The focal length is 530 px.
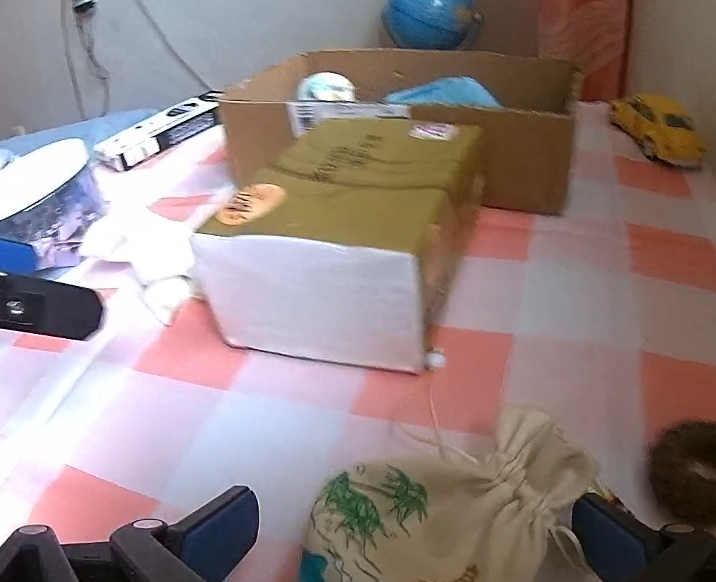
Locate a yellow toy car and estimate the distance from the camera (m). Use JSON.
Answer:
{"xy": [657, 126], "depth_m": 0.353}

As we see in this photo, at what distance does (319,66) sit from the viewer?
0.431 m

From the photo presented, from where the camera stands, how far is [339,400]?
0.674ft

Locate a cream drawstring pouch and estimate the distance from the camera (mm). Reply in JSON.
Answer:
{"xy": [435, 546], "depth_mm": 114}

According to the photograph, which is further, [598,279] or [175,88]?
[175,88]

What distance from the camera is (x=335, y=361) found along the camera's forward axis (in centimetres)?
22.1

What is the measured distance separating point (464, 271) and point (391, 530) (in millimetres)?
167

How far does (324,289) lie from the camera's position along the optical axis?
0.198 metres

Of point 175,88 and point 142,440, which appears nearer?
point 142,440

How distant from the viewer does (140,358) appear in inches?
9.55

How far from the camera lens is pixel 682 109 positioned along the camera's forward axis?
0.358m

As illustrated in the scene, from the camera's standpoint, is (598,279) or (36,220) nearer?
(598,279)

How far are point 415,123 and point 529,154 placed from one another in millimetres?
65

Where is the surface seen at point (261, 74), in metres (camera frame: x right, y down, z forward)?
(-0.075, -0.165, 0.377)

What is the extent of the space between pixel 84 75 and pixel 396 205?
1.797m

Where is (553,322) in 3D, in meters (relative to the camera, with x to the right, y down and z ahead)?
(0.086, 0.012, 0.225)

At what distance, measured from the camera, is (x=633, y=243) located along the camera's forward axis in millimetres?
270

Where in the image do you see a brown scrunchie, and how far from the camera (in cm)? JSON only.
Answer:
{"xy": [706, 470], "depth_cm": 14.3}

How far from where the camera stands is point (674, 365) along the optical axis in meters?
0.195

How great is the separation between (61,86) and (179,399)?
6.120 ft
